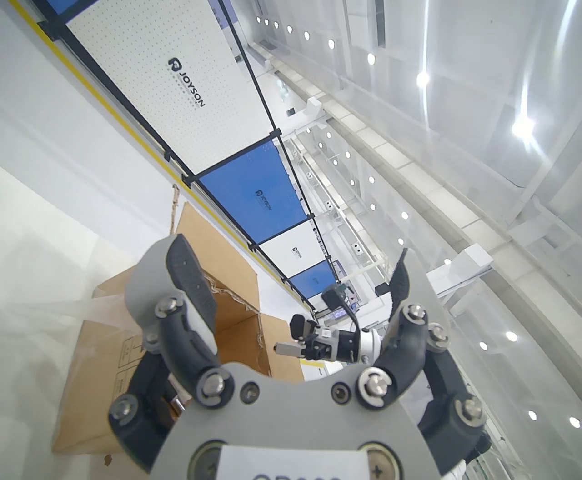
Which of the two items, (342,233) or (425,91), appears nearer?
(425,91)

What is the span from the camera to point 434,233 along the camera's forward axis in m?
7.590

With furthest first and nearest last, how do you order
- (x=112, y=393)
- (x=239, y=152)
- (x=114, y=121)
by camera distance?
(x=239, y=152), (x=114, y=121), (x=112, y=393)

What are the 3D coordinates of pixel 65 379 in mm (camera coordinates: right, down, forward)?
(-304, 183, 257)

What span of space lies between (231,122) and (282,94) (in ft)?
31.701

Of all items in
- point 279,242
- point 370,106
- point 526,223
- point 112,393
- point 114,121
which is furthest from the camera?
point 370,106

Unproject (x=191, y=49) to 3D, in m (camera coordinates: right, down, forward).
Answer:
(-0.826, -1.491, 1.603)

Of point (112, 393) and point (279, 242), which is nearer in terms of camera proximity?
point (112, 393)

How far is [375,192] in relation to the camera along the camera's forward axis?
935.0cm

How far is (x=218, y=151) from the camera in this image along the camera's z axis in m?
2.285

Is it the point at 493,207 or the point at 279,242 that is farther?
the point at 493,207

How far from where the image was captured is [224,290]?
457 mm

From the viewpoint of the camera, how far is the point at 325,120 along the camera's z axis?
10.037m

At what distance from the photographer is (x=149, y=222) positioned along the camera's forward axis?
1.548 metres

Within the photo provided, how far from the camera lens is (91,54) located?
142.8 centimetres

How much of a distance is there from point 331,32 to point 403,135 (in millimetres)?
5044

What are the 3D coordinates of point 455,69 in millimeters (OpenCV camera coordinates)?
(4358, -4693, 5513)

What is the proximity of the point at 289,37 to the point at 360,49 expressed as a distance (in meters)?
4.764

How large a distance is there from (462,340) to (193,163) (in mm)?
9800

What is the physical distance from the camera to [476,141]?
616.4 centimetres

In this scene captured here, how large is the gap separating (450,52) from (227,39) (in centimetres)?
689.3

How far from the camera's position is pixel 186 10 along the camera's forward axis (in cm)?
141.9

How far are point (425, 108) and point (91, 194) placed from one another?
29.035 feet
